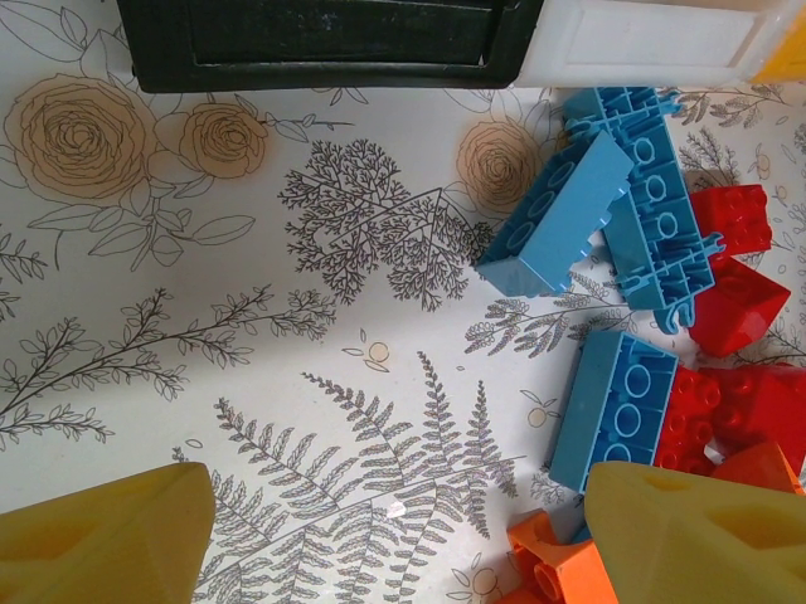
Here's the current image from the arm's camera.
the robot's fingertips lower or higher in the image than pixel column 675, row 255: lower
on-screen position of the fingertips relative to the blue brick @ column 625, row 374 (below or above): below
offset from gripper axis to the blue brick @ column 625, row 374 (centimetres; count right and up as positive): 8.3, -3.6
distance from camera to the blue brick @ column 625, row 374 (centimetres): 19.0
